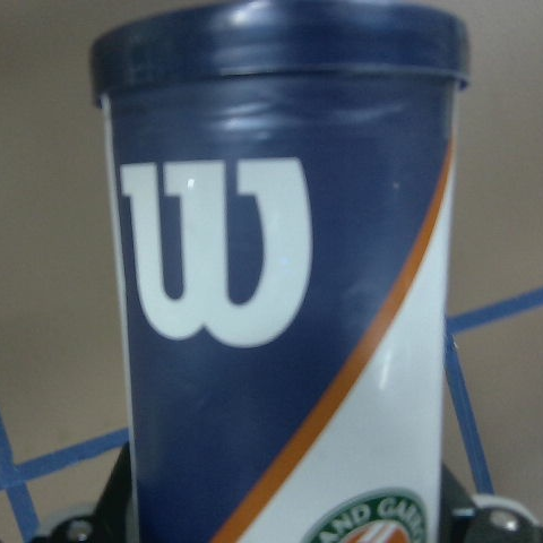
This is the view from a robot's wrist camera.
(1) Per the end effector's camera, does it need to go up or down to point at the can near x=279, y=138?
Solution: up
